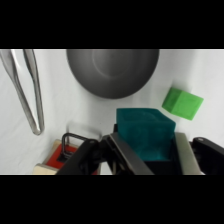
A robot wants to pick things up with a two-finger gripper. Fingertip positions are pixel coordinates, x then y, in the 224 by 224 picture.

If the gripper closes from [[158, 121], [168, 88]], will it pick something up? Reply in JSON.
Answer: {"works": false, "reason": "slips"}

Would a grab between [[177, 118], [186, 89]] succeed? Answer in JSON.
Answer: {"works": true}

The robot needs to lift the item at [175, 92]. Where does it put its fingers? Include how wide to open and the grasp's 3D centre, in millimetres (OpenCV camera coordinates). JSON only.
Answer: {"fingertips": [[171, 117], [187, 87]], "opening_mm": 84, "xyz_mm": [169, -26, 304]}

